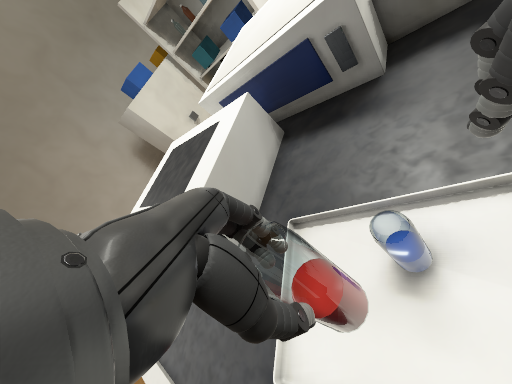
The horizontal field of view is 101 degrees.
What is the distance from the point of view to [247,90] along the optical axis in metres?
0.68

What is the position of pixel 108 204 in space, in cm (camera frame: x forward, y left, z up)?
(290.6, 202.3, -17.1)

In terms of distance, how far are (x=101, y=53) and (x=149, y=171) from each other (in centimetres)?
176.5

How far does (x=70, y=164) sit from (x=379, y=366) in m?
3.52

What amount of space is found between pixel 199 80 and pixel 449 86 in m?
2.96

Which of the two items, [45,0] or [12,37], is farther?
[45,0]

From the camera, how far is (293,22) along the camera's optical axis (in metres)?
0.50

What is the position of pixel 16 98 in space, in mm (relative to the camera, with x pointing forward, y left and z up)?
(2412, 2725, 1064)

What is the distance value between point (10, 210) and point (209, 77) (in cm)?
276.8

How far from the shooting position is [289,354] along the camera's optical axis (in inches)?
13.61

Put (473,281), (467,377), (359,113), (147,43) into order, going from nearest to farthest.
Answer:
(467,377) → (473,281) → (359,113) → (147,43)

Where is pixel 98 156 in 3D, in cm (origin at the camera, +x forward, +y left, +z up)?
(288.2, 214.2, 48.3)

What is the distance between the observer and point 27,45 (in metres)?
2.52

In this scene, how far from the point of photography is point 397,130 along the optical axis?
421 millimetres

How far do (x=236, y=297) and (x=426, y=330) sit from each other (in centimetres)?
30.5

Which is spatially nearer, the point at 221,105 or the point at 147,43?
the point at 221,105

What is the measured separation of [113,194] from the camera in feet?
9.70

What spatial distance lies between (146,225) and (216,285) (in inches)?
1.19

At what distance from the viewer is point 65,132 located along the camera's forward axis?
8.770 feet

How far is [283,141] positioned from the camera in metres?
0.69

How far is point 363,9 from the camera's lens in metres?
0.45

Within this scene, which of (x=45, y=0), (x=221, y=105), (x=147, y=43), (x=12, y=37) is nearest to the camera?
(x=221, y=105)
